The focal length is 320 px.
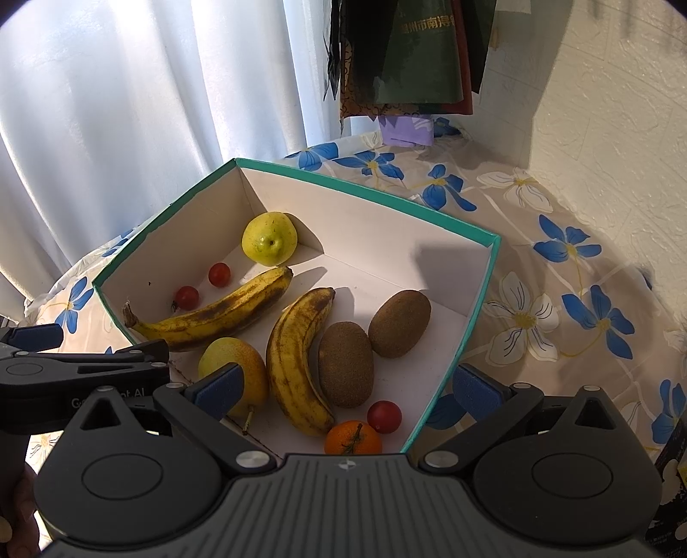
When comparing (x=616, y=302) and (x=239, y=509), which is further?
(x=616, y=302)

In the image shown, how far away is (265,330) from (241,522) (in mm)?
282

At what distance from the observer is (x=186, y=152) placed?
460mm

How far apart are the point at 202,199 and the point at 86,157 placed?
0.937ft

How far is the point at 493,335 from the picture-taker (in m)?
0.286

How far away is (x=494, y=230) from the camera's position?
0.369m

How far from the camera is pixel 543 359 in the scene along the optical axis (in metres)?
0.263

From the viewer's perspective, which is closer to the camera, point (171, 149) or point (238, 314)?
point (238, 314)

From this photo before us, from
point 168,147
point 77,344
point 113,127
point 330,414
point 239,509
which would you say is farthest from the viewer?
point 168,147

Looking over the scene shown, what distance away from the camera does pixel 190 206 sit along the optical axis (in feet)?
0.997

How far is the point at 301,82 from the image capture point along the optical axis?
0.450m

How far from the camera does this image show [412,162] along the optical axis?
472 millimetres

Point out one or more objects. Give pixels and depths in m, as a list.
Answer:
- tangerine (352, 438): 0.210 m
- teal box (445, 336): 0.291 m

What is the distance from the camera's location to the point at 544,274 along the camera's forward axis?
32.2 cm

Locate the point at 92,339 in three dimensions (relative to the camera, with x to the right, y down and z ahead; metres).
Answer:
(-0.340, 0.066, 0.324)

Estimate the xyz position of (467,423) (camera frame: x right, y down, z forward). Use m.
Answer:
(0.101, 0.113, 0.240)

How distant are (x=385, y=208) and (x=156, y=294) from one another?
0.836ft

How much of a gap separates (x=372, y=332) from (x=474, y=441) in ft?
0.690
